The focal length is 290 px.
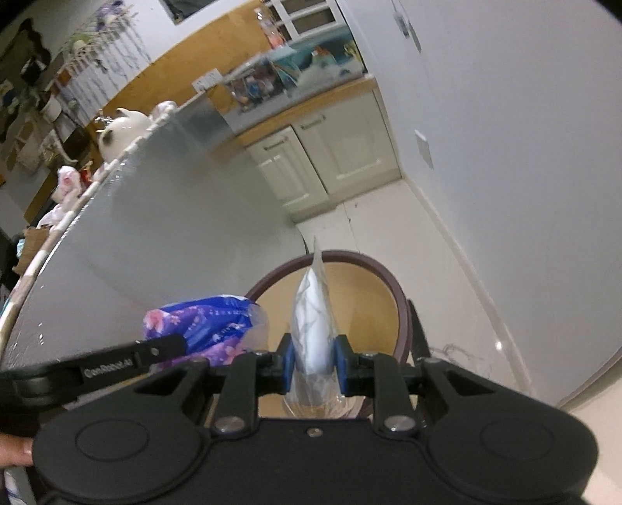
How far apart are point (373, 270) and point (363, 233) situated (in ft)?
2.694

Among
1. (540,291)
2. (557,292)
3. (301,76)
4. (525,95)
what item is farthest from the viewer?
(301,76)

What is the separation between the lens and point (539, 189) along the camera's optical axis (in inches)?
12.02

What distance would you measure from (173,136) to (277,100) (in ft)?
2.115

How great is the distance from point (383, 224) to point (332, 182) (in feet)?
0.993

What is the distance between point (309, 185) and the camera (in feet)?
4.017

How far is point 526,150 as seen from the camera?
0.979 feet

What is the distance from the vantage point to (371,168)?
121.2 cm

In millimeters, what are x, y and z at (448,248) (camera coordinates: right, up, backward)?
(450, 72, -929)

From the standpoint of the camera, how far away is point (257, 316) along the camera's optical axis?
0.245 metres

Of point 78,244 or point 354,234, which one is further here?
point 354,234

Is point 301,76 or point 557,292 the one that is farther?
point 301,76

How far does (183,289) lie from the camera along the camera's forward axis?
459 mm

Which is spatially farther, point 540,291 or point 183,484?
point 540,291

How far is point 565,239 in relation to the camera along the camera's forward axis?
28.1 centimetres

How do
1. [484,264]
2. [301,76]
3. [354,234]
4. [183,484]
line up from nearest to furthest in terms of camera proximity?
[183,484] → [484,264] → [301,76] → [354,234]

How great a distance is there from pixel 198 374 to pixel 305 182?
1203 millimetres

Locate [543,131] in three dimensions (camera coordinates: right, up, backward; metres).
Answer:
(0.271, 0.165, -0.238)

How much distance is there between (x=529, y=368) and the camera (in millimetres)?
509

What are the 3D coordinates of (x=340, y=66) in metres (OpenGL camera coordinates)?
(0.088, 0.775, -0.906)

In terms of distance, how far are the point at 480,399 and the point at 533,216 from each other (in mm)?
426

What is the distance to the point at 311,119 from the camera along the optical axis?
1012 mm

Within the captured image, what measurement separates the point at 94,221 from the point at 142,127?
432mm
